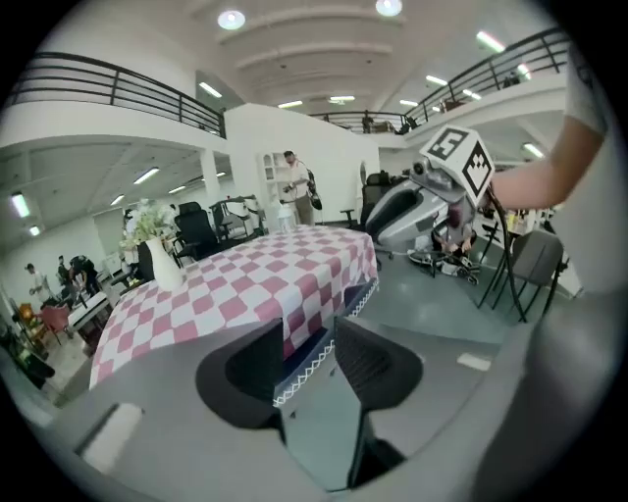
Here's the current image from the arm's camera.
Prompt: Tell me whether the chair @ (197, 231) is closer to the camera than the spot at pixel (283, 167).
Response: yes

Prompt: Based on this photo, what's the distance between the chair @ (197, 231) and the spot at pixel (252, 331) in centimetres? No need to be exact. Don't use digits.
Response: two hundred twenty-three centimetres

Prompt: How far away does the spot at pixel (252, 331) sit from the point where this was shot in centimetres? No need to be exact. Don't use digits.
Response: seven centimetres

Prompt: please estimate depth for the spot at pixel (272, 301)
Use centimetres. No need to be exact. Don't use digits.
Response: thirty-six centimetres

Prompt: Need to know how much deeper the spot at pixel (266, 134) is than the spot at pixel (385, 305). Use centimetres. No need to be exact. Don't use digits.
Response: one hundred eighty-four centimetres

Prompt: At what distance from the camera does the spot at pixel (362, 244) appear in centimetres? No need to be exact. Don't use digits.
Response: sixty-seven centimetres

